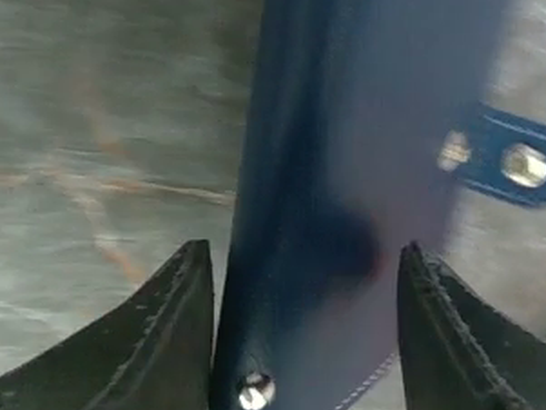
> Which of the spot at column 233, row 303 and the spot at column 528, row 104 is at the front, depth-wise?
the spot at column 233, row 303
> What is the depth value of the spot at column 164, row 9? In inches, please. Roughly is fine.
around 6 in
> How far from the spot at column 385, row 253 is the spot at column 164, row 9? In inches, please. Roughly is fine.
around 3 in
> Is distance camera to the spot at column 477, row 343 smaller than 1.7 in?
no
> How far away from the viewer does the spot at column 385, row 253 sit? In inches, please. Roughly is fine.
around 6 in
